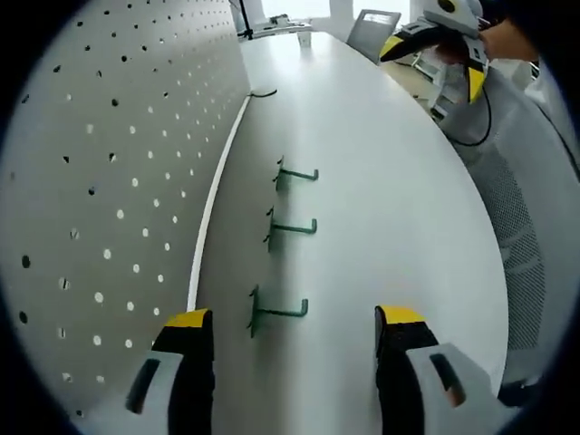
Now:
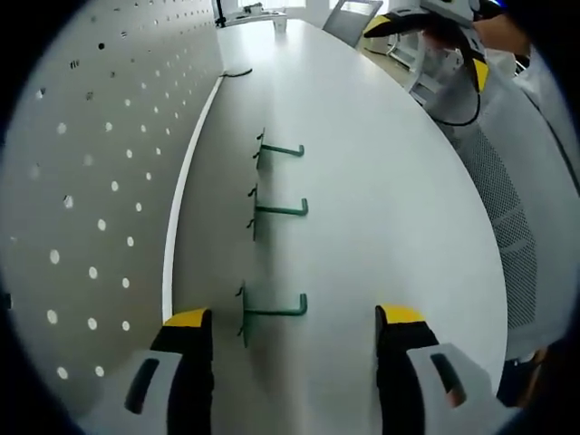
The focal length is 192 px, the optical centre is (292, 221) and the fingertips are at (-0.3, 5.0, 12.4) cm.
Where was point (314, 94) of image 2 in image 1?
[333, 117]
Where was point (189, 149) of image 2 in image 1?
[217, 171]
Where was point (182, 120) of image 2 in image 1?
[212, 144]
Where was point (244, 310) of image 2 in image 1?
[254, 308]
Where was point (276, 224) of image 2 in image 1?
[289, 240]
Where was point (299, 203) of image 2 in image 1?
[309, 223]
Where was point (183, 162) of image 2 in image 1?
[212, 183]
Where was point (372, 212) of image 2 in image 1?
[376, 232]
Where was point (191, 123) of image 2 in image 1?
[220, 146]
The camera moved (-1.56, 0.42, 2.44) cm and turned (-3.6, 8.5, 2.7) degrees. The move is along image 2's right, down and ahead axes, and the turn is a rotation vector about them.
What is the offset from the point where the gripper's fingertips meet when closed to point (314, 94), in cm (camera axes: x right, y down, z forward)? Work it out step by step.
Match in image 1: (333, 117)
Lens distortion: noticeable, but triangulation still works here
Corrected for the turn = (333, 117) rotated by (3.6, -8.5, -2.7) degrees = (300, 102)
Parallax in x = 300 - 314 = -14 px
Pixels from centre = 300 - 292 = 8 px
Depth = (focal length × move right - pixels from centre × move ahead) / parallax = (192 × (-1.56) - 8 × 2.44) / (-14) = (-299.52 - 19.52) / (-14) = -319.04 / (-14) = 22.8 cm
Right of the camera ≈ 3.2 cm
Down from the camera ≈ -18.0 cm
Offset = (right, down, depth) - fingertips = (3.2, -18.0, 22.8) - (-0.3, 5.0, 12.4) = (3.5, -23.0, 10.4) cm
Between the fingers? no
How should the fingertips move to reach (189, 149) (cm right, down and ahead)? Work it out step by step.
Match in image 1: (217, 171)
Lens distortion: too large to triangulate
Estimated depth ≈ 17.6 cm
Right of the camera ≈ -11.1 cm
Down from the camera ≈ -7.8 cm
Offset = (right, down, depth) - fingertips = (-11.1, -7.8, 17.6) - (-0.3, 5.0, 12.4) = (-10.8, -12.8, 5.2) cm
Between the fingers? no
